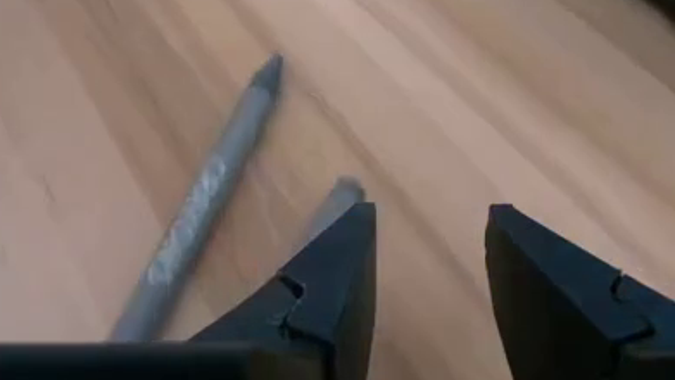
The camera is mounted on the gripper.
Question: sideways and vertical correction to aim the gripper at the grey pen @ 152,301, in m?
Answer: left by 0.059 meters, down by 0.019 meters

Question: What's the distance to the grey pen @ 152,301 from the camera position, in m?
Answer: 0.117 meters

